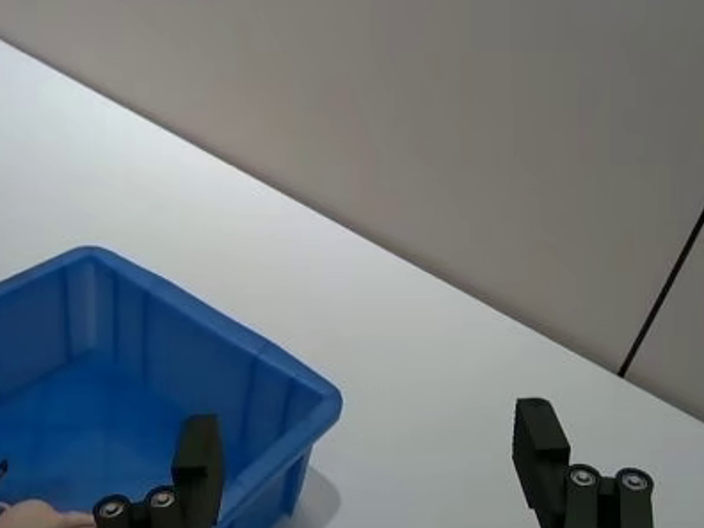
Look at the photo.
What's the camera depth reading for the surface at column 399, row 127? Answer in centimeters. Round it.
55
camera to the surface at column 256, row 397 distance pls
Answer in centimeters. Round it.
36
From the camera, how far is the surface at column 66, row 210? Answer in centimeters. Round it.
55
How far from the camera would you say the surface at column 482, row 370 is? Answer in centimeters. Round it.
49
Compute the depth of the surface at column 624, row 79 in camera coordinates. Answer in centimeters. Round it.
44
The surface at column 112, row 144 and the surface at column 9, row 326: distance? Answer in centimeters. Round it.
33
